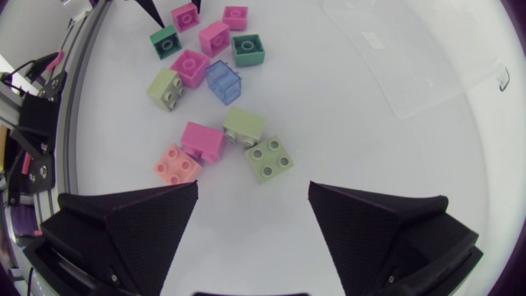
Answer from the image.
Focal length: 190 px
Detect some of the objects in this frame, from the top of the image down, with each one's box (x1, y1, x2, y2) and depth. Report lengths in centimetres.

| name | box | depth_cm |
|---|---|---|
| pink toy block | [171, 3, 200, 32] | 19.5 |
| pink toy block | [222, 7, 248, 30] | 20.3 |
| pink toy block | [199, 21, 230, 58] | 18.4 |
| light green toy block | [231, 35, 265, 67] | 18.5 |
| pink toy block | [170, 49, 210, 88] | 18.0 |
| translucent blue toy block | [205, 60, 241, 105] | 16.0 |
| light green toy block | [147, 68, 185, 112] | 15.3 |
| light green toy block | [224, 107, 265, 147] | 15.0 |
| pink toy block | [181, 122, 226, 163] | 14.1 |
| light green toy block | [245, 136, 293, 183] | 15.4 |
| pink toy block | [154, 144, 202, 185] | 14.6 |

